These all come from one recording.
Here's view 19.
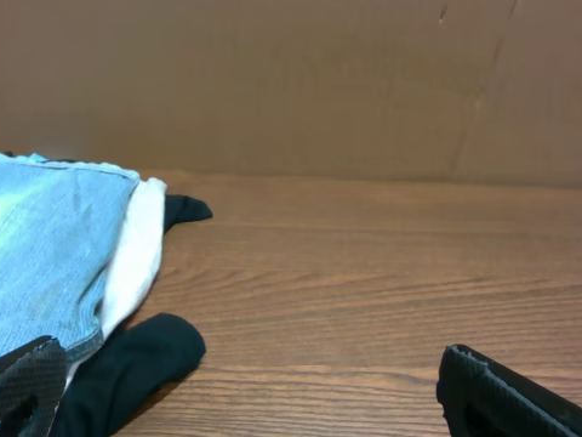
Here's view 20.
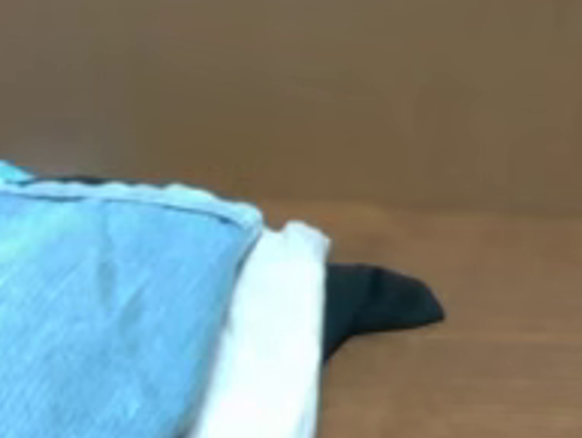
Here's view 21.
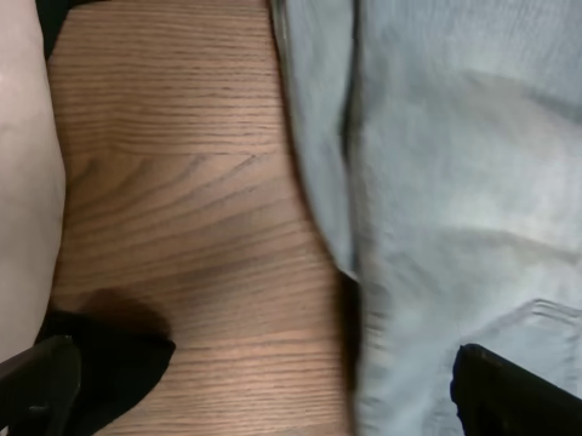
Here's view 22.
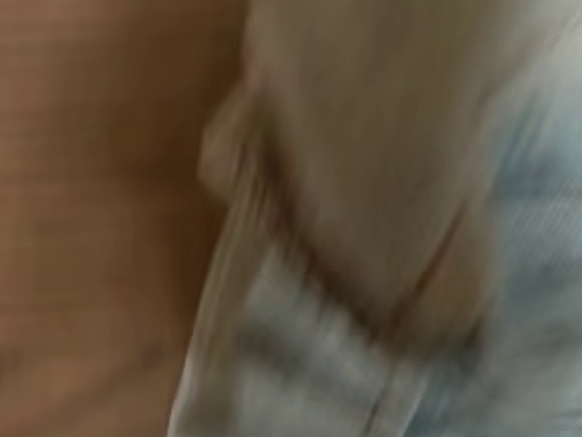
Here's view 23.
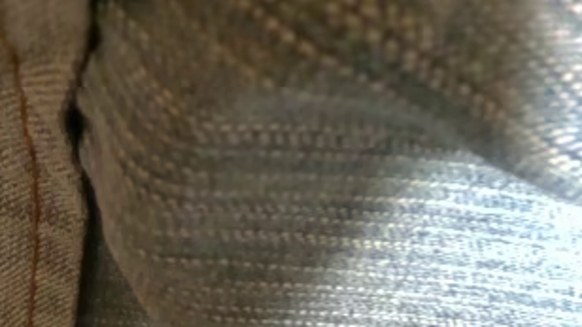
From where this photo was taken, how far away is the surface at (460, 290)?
88 millimetres
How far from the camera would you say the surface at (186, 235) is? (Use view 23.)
75 millimetres
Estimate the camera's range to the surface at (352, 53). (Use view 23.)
68 millimetres
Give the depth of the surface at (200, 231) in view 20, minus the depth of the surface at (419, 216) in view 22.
356 millimetres
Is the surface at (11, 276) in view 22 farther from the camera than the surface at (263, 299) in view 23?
Yes
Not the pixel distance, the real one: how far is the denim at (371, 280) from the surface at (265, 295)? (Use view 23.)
14 millimetres
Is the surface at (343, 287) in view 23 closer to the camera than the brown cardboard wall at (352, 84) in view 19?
Yes
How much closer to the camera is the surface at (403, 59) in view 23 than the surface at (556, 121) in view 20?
512 millimetres
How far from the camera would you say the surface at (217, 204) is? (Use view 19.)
520 millimetres
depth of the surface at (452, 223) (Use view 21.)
280 millimetres
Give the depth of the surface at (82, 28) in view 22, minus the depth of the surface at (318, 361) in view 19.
-183 millimetres
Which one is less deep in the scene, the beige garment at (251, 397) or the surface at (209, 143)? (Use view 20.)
The beige garment at (251, 397)
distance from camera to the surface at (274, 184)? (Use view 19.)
595 millimetres
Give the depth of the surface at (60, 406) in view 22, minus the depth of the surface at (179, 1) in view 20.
-443 millimetres
